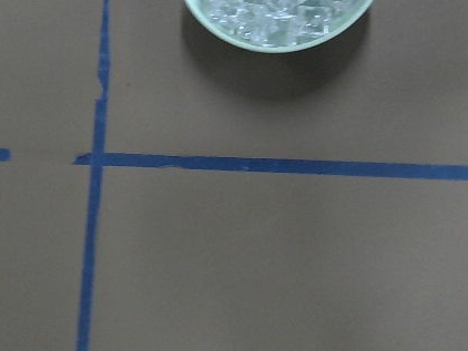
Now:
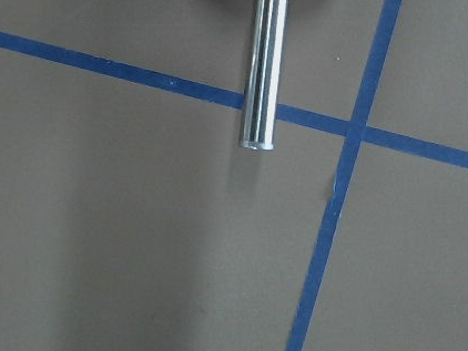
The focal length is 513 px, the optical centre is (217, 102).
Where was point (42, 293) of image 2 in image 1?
out of view
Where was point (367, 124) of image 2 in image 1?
out of view
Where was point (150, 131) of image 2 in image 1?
out of view
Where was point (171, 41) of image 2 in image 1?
out of view
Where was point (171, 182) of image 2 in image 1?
out of view
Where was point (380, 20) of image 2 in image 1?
out of view
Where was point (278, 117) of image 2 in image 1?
out of view
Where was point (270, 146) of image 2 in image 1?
out of view
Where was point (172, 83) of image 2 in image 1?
out of view
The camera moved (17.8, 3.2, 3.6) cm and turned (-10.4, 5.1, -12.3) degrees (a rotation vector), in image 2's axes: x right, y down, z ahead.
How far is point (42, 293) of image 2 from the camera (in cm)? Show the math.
Same point in image 1: out of view, so can't triangulate
Depth by eye ≈ 33.9 cm
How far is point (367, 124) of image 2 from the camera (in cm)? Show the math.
Same point in image 1: out of view, so can't triangulate
Depth by eye ≈ 31.6 cm
